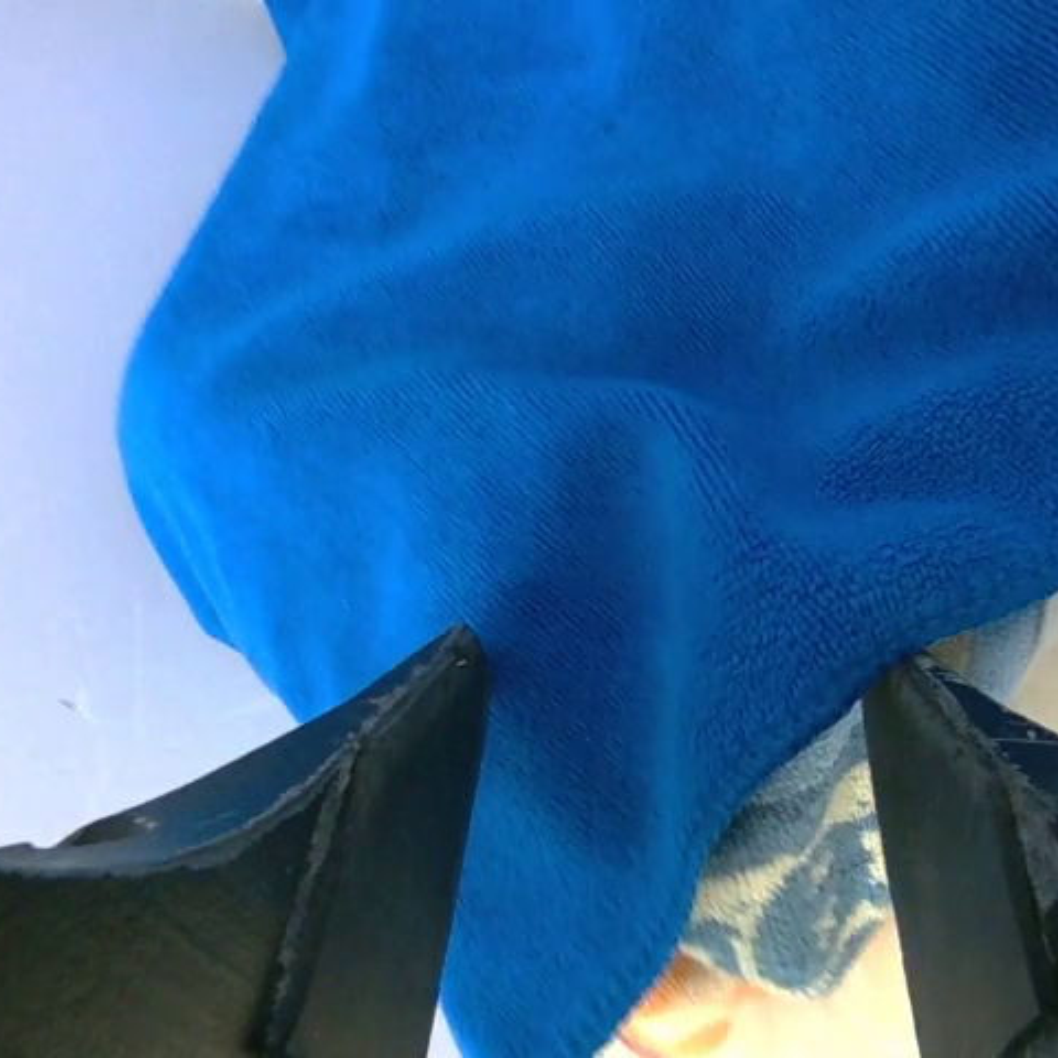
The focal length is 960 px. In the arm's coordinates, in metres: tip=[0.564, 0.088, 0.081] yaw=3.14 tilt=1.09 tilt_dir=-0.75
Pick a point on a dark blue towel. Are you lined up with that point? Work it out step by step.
Dark blue towel: at (781, 331)
Spot straight below the gripper: (673, 652)
Error right in the image ≈ 0.001 m
Error up in the image ≈ 0.049 m
Image right, in the arm's axes = (cos(yaw), sin(yaw)) = (cos(3.14), sin(3.14)) = (-1.000, 0.002)
Image up, in the arm's axes = (-sin(yaw), cos(yaw)) = (-0.002, -1.000)
Move = error right × image right + error up × image up = 0.001 × (-1.000, 0.002) + 0.049 × (-0.002, -1.000) = (-0.001, -0.049) m
Target = tip + move = (0.564, 0.088) + (-0.001, -0.049) = (0.563, 0.039) m
Distance to move = √((-0.001)² + (-0.049)²) = 0.049 m
Lined up (within 0.02 m)? 0.049 ≥ 0.02, so no
